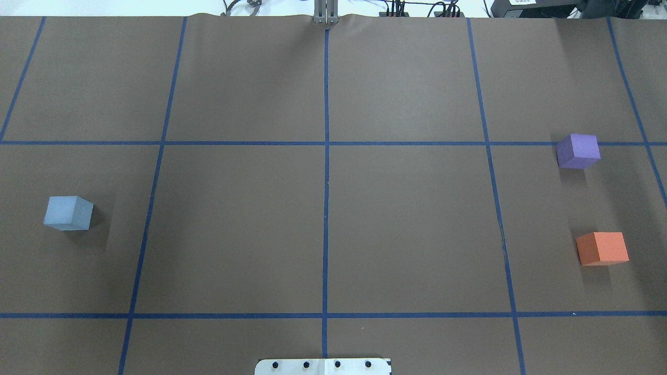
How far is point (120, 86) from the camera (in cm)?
94.5
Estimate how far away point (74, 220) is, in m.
0.770
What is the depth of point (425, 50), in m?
1.006
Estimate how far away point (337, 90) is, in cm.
95.9
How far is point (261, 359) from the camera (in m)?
0.727
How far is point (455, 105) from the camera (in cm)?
94.4
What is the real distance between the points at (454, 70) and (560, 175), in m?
0.378
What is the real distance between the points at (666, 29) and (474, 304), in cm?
98.5
